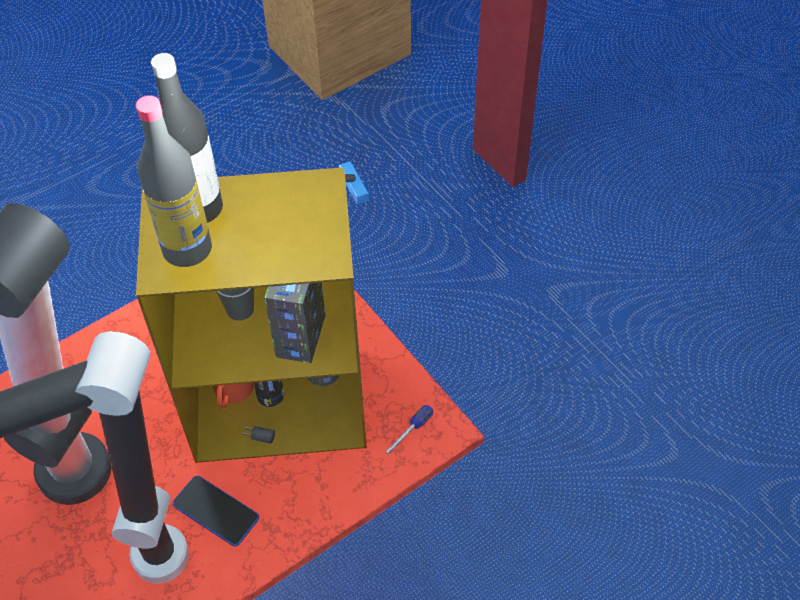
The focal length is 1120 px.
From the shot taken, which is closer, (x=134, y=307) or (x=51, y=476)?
(x=51, y=476)

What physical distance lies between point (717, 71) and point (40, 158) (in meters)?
2.341

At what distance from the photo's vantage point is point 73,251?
3499 millimetres

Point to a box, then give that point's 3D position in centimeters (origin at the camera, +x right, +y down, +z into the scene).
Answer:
(295,319), at (-16.7, 3.1, 178.8)

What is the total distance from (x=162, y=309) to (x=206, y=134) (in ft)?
1.171

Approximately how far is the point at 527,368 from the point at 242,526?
1.403 meters

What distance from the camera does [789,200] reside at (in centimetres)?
358.1

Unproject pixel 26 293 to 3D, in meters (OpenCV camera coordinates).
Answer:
(-0.482, -0.008, 1.447)

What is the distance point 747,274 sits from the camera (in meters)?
3.413

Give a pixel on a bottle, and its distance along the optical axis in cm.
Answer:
(171, 191), 154.1 cm

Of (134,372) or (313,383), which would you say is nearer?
(134,372)

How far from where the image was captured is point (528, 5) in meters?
3.032

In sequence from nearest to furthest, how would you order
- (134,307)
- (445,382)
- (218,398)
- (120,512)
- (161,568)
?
1. (120,512)
2. (161,568)
3. (218,398)
4. (134,307)
5. (445,382)

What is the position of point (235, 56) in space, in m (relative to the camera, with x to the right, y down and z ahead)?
(-0.588, -0.870, 4.002)

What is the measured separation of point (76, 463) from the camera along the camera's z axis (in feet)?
6.536

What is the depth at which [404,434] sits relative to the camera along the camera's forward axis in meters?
2.097

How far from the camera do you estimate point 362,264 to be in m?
3.455

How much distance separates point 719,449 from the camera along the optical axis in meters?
3.070

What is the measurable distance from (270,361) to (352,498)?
0.325 metres
